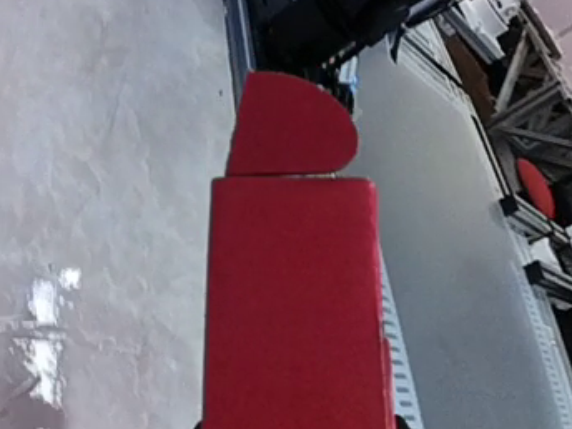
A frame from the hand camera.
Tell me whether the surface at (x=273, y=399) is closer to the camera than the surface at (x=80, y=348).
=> yes
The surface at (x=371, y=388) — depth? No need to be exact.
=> ~8cm
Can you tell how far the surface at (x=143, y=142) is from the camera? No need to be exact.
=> ~34cm
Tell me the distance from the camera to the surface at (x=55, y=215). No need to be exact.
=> ~27cm
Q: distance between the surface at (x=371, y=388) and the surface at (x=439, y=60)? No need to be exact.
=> ~100cm
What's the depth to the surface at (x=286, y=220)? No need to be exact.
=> ~9cm
